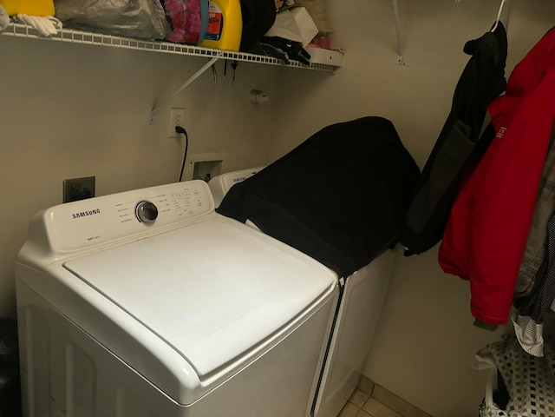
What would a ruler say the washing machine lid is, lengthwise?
approximately 72cm
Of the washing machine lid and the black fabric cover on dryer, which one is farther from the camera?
the black fabric cover on dryer
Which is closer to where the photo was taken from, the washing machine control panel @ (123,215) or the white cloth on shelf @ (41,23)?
the white cloth on shelf
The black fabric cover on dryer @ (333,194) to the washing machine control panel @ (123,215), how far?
approximately 71cm
